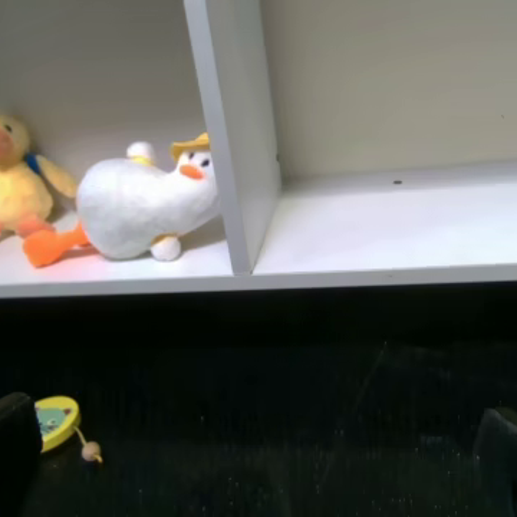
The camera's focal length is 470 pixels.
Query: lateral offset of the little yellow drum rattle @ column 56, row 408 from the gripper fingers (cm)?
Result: left 15.6 centimetres
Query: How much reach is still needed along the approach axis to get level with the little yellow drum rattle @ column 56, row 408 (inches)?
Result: 6.9 inches
